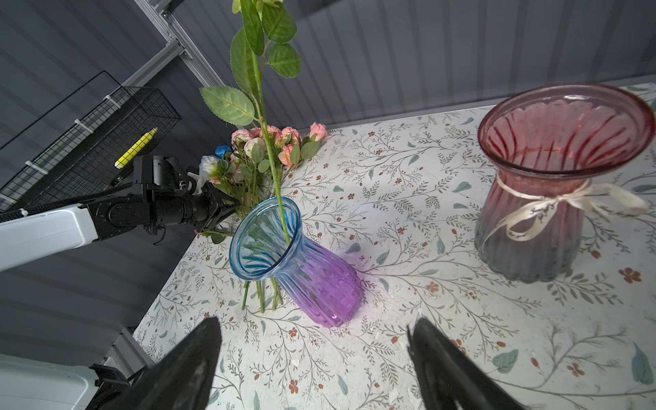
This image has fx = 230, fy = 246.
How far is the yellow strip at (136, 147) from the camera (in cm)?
50.0
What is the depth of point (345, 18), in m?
0.508
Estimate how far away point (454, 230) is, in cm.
38.3
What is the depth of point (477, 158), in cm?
43.7
